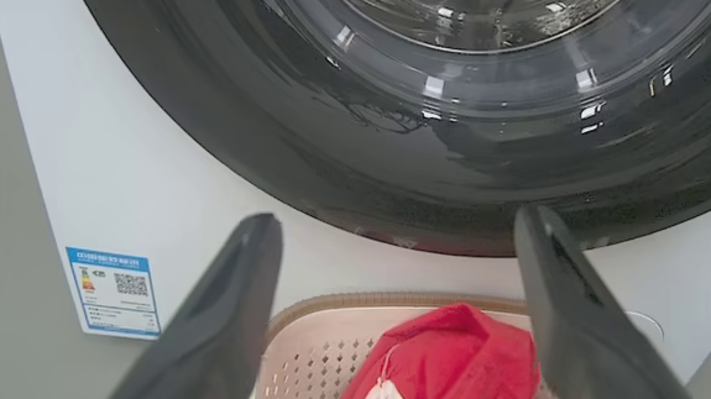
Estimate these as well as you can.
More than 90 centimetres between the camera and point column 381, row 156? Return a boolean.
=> False
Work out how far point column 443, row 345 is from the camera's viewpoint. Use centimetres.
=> The camera is 44 centimetres from point column 443, row 345.
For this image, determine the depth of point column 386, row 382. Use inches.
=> 18 inches from the camera.
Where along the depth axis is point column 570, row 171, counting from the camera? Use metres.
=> Looks like 0.36 metres.
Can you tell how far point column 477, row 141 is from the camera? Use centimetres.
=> Its depth is about 37 centimetres.
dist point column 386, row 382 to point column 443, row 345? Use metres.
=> I'd say 0.06 metres.
